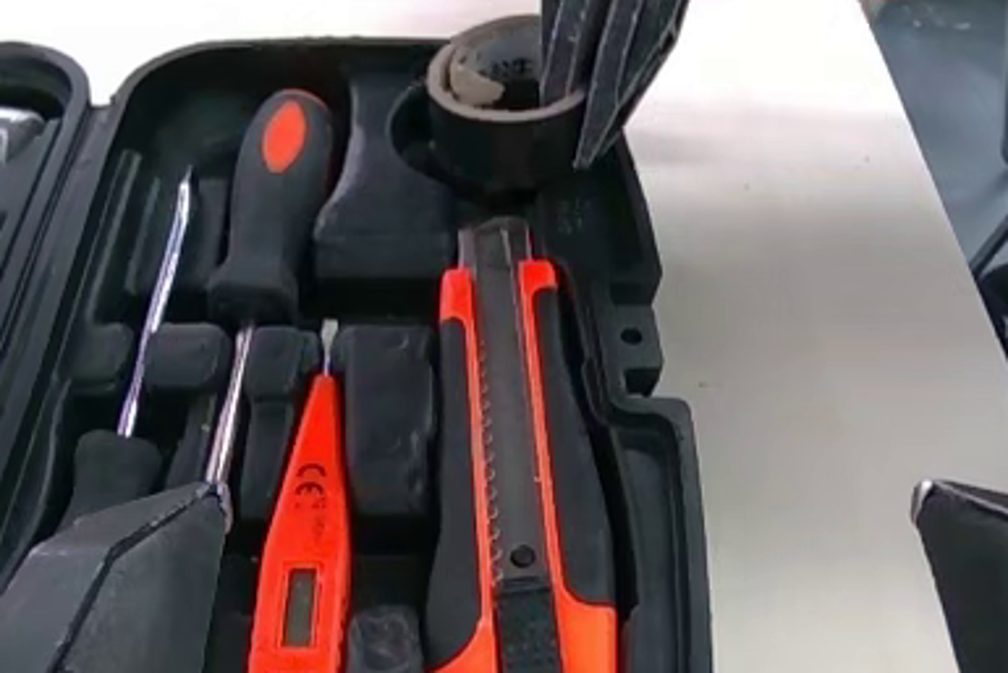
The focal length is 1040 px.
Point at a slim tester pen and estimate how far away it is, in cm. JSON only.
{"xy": [291, 650], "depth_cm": 19.2}
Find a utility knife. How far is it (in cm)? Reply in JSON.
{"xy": [522, 517], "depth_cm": 21.1}
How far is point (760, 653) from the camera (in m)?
0.217
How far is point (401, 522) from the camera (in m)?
0.217
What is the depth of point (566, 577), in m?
0.203
